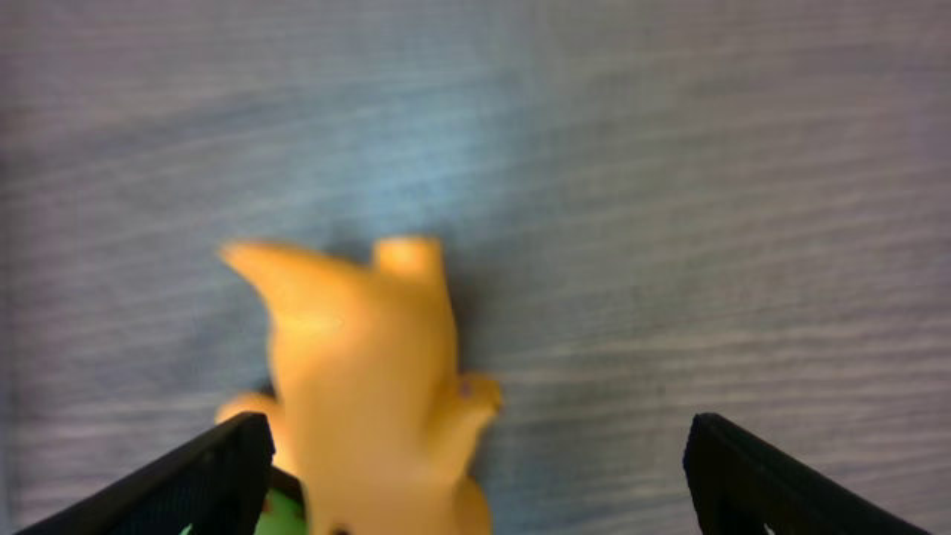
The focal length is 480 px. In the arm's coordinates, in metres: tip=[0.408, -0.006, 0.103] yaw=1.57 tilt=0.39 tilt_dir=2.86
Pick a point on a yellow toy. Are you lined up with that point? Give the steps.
Yellow toy: pixel (378, 416)
Where the gripper would land: (451, 367)
Error right in the image ≈ -0.022 m
Error up in the image ≈ -0.012 m
Image right, in the arm's axes = (cos(yaw), sin(yaw)) = (cos(1.57), sin(1.57)) = (0.001, 1.000)
Image up, in the arm's axes = (-sin(yaw), cos(yaw)) = (-1.000, 0.001)
Move = error right × image right + error up × image up = -0.022 × (0.001, 1.000) + (-0.012) × (-1.000, 0.001) = (0.012, -0.022) m
Goal = tip + move = (0.408, -0.006) + (0.012, -0.022) = (0.420, -0.028) m
Distance to move = √(0.012² + (-0.022)²) = 0.025 m
Lined up (within 0.02 m)? 0.025 ≥ 0.02, so no
